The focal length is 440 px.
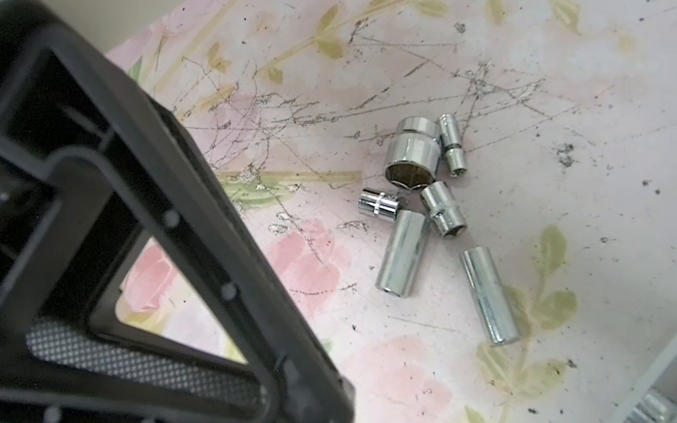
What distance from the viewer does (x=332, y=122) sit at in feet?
1.072

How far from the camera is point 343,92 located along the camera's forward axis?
1.090ft

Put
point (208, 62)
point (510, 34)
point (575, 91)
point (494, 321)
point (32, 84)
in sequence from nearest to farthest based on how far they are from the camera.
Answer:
point (32, 84) → point (494, 321) → point (575, 91) → point (510, 34) → point (208, 62)

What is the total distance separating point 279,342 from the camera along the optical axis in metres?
0.084

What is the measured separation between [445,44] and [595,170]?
4.90 inches

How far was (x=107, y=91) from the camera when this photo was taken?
0.070m

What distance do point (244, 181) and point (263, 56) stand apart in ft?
0.354

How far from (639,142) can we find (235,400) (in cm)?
25.2

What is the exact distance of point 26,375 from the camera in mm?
74

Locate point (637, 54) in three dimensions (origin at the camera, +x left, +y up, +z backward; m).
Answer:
(-0.166, 0.083, -0.265)

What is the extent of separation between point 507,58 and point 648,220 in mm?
120

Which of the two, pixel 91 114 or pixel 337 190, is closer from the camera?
pixel 91 114

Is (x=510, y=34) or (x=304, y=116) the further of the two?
(x=304, y=116)

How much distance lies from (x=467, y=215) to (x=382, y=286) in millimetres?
66

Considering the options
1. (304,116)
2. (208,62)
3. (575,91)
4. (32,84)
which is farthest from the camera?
(208,62)

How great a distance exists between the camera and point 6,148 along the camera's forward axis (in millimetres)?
65

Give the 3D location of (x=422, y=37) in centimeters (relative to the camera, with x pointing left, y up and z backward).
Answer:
(-5.8, 11.6, -32.2)

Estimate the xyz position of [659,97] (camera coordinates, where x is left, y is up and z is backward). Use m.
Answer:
(-0.171, 0.057, -0.254)

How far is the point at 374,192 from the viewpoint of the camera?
283 millimetres

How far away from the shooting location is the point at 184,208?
7.7 cm

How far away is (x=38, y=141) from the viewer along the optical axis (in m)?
0.071

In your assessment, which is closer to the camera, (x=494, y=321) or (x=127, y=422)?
(x=127, y=422)

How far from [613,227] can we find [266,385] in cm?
22.2
